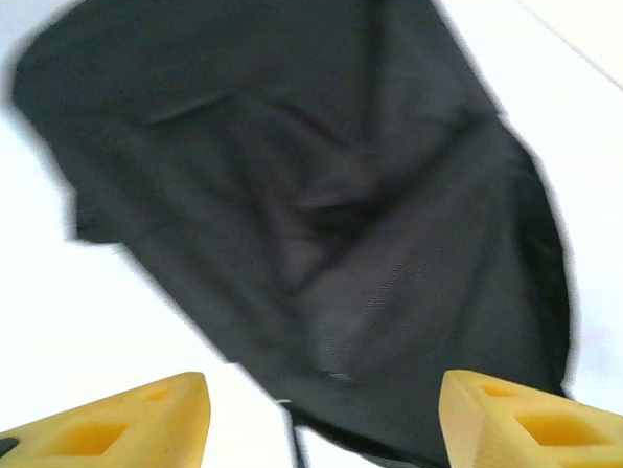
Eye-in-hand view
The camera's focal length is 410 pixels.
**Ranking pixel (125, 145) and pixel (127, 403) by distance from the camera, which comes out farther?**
pixel (125, 145)

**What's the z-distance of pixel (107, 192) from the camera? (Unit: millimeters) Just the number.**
212

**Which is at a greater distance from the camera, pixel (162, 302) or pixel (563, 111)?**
pixel (563, 111)

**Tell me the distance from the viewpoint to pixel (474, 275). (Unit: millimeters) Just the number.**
273

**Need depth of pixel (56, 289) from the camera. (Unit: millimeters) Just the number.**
290

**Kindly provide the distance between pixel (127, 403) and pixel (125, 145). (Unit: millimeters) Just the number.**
168

